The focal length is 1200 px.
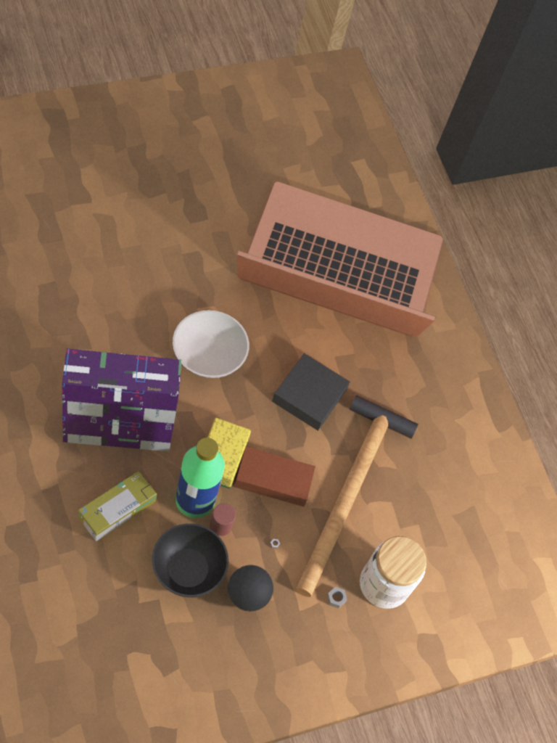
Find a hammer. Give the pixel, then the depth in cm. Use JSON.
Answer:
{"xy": [352, 485], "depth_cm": 185.9}

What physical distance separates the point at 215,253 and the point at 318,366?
28.0 centimetres

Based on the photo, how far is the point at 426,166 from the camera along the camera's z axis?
122.52 inches

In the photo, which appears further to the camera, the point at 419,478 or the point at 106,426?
the point at 419,478

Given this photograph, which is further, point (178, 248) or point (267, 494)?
point (178, 248)

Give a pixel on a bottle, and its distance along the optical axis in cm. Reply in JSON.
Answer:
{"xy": [199, 479], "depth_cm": 170.1}

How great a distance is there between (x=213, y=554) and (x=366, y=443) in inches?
12.03

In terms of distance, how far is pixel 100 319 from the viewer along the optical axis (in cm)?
195.9

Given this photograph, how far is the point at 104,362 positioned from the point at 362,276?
1.804ft

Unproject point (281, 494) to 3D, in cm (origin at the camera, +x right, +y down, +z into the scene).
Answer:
(0.5, 18.8, 183.7)

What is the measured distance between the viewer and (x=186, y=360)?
193.5 centimetres

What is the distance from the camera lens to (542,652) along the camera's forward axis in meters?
1.80

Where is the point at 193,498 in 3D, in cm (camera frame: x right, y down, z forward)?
(-12.4, 18.5, 175.5)

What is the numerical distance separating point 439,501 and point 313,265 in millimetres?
458

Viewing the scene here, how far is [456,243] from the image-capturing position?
3.01 m

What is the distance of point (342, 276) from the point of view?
6.738 ft

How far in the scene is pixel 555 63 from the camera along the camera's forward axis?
9.042ft

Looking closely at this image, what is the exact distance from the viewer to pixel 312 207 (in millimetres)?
2114
